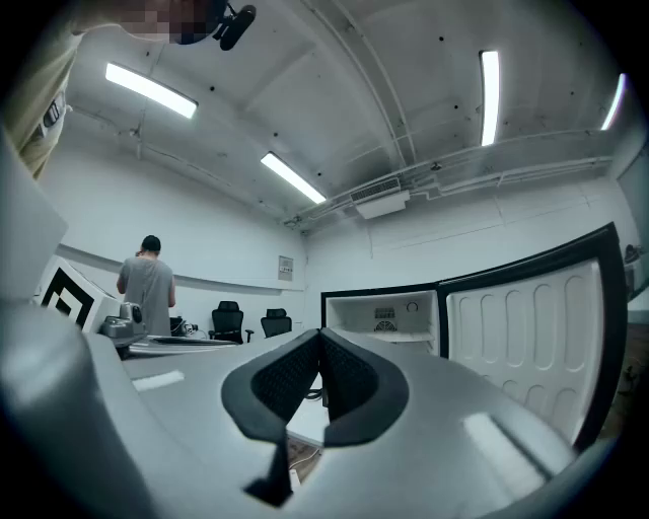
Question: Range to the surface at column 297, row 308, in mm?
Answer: 3577 mm

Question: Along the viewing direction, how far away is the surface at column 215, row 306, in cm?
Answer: 215.6 cm

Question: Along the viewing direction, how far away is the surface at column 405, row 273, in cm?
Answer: 260.8 cm

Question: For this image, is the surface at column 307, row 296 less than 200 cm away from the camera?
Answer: no

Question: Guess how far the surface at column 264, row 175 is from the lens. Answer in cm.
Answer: 249.5 cm

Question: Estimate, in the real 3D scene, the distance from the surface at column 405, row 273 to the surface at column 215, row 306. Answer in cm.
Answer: 334.8 cm

